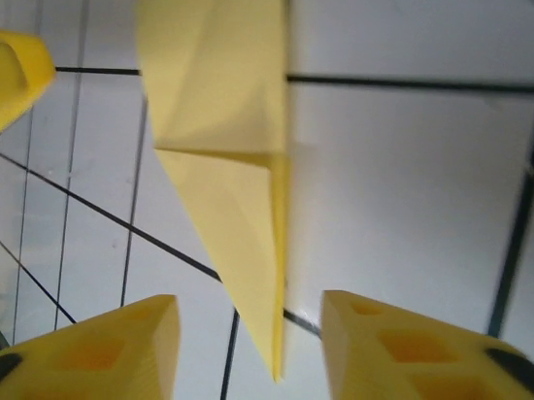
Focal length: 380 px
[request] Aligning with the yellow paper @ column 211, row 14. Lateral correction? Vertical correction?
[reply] Left 1 in; up 2 in
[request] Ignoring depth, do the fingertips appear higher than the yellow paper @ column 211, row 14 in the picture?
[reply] No
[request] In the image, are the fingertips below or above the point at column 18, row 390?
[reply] Above
